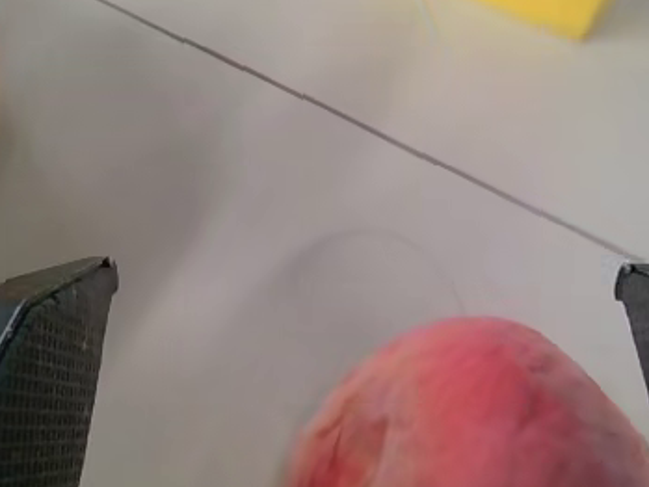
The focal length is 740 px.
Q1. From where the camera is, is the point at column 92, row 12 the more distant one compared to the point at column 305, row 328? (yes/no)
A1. yes

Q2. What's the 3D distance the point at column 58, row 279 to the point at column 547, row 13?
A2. 0.242 m

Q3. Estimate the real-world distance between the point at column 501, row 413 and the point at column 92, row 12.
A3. 0.211 m

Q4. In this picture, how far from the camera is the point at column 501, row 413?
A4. 0.105 m

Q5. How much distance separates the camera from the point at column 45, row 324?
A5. 0.075 m

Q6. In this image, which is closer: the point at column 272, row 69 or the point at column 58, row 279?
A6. the point at column 58, row 279

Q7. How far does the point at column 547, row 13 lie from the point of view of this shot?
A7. 0.278 m

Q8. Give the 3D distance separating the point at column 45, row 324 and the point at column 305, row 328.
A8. 0.104 m

